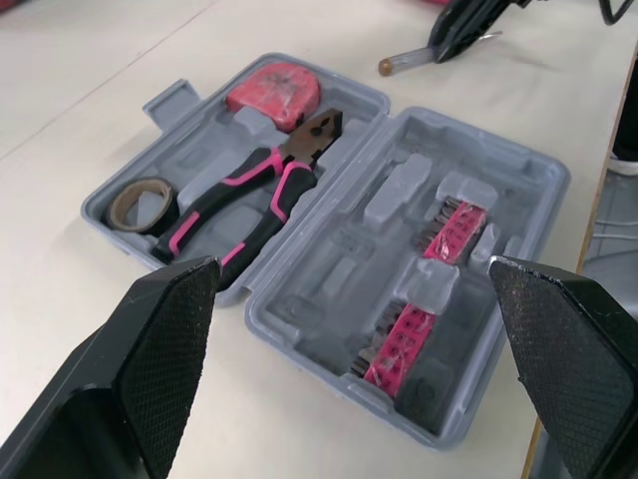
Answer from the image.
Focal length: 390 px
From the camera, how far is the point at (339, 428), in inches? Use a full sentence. The depth of the point at (339, 428) is 7.5 inches.
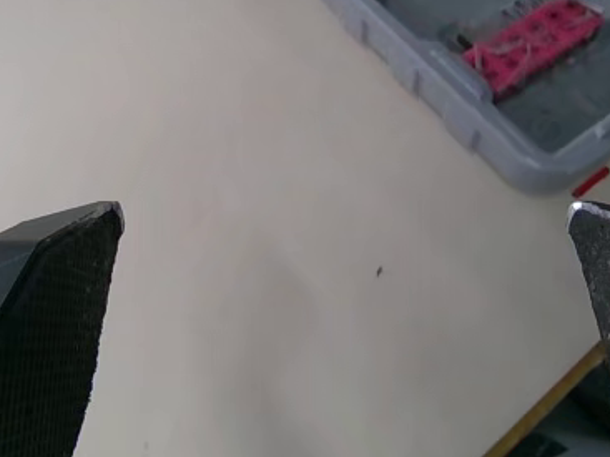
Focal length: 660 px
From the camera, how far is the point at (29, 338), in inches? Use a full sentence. The depth of the point at (29, 338) is 2.7 inches.
